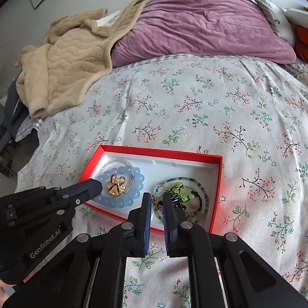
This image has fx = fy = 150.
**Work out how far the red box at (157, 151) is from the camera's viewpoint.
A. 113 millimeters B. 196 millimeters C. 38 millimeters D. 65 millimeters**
B

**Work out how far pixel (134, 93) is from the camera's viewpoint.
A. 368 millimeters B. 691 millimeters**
A

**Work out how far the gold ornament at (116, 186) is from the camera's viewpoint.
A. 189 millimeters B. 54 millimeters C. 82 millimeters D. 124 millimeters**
A

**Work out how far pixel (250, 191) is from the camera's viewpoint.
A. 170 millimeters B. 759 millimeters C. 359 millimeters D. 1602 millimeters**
A

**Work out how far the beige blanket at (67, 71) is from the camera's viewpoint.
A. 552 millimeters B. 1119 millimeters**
A

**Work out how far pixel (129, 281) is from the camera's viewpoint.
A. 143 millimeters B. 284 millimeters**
A

